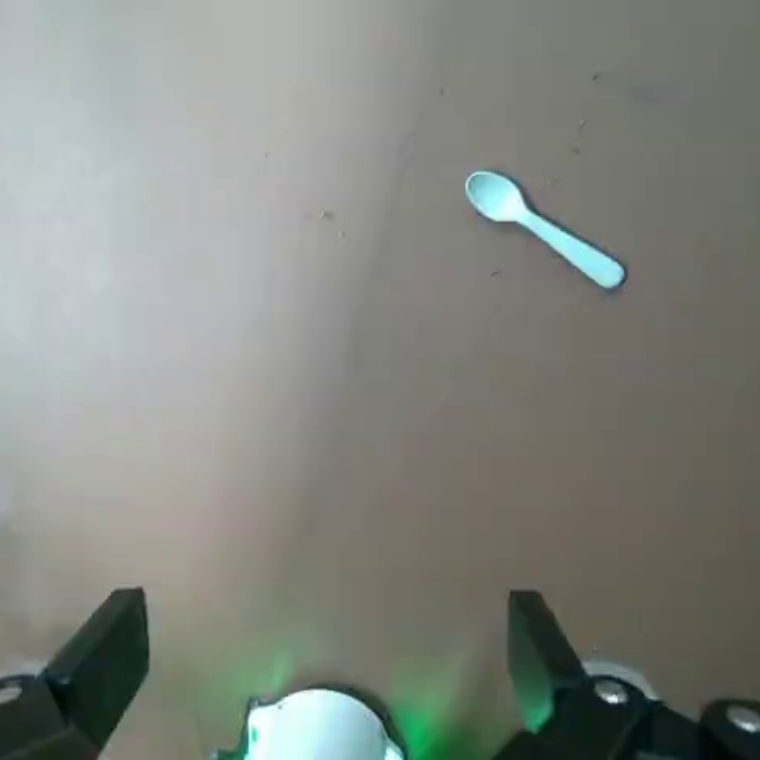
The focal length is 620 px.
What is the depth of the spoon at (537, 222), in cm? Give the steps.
True span: about 15.7 cm
Opposite edges: (467, 179), (624, 275)
Apparent span = sqrt((624 - 467)^2 + (275 - 179)^2) = 184 px
Distance from the camera = focal length * true span / apparent span = 620 * 15.7 / 184 = 52.9 cm
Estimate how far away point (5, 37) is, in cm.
52.1
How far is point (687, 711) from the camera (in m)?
0.657
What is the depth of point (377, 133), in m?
0.512
